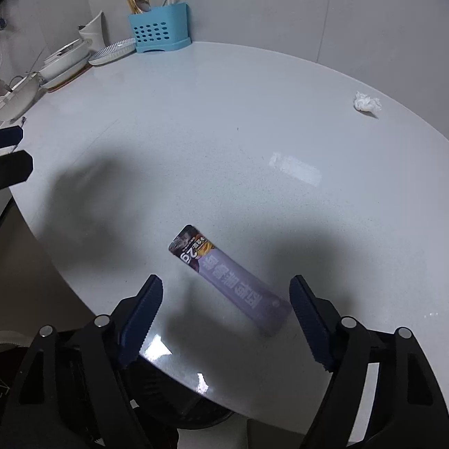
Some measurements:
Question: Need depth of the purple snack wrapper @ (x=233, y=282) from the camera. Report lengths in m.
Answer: Roughly 0.151 meters from the viewpoint.

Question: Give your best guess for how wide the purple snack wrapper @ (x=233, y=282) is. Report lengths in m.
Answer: Best guess: 0.025 meters.

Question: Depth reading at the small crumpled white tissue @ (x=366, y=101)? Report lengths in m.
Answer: It's roughly 0.237 meters from the lens.

